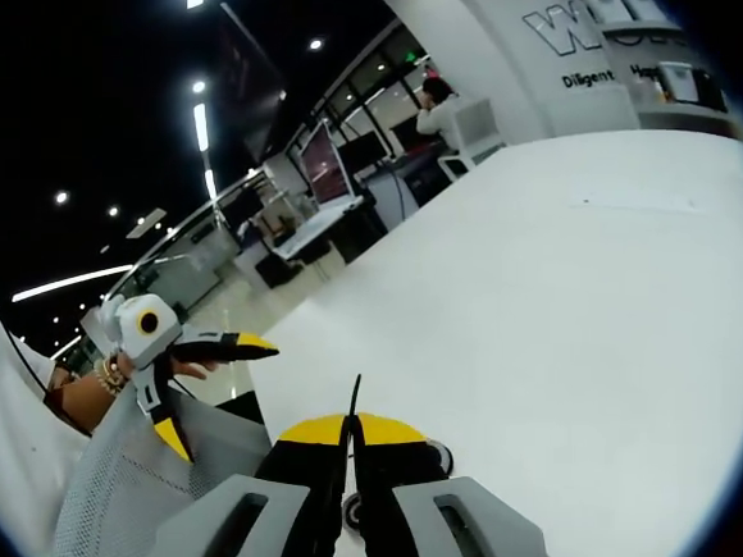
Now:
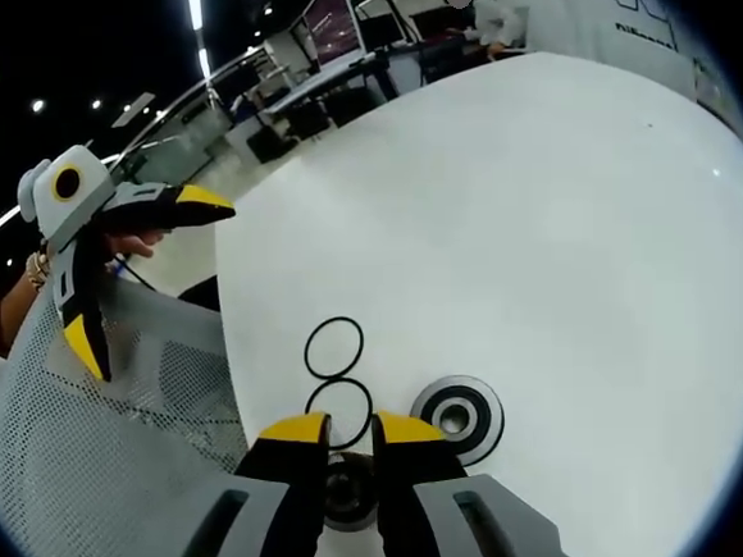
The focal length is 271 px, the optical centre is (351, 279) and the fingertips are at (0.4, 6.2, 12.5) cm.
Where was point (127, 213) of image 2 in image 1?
[195, 348]
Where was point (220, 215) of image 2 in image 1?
[268, 354]
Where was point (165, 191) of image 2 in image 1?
[225, 335]
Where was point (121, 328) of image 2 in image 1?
[190, 430]
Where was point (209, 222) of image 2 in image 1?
[259, 357]
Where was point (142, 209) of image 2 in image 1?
[208, 346]
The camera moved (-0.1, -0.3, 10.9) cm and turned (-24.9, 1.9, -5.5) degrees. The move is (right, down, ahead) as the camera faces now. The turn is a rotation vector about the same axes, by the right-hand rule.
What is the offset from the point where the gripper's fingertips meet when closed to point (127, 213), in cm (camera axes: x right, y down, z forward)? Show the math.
Same point in image 1: (195, 348)
Lens distortion: too large to triangulate
Estimated depth ≈ 16.3 cm
Right of the camera ≈ -18.7 cm
Down from the camera ≈ -5.5 cm
From the fingertips = (right, down, depth) − fingertips = (-18.7, -5.5, 16.3) − (0.4, 6.2, 12.5) = (-19.1, -11.7, 3.8) cm
Between the fingers? no
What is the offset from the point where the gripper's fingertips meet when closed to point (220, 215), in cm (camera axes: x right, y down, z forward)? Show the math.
Same point in image 1: (268, 354)
Lens distortion: too large to triangulate
Estimated depth ≈ 17.6 cm
Right of the camera ≈ -9.5 cm
Down from the camera ≈ -4.6 cm
From the fingertips = (right, down, depth) − fingertips = (-9.5, -4.6, 17.6) − (0.4, 6.2, 12.5) = (-9.9, -10.8, 5.1) cm
Between the fingers? no
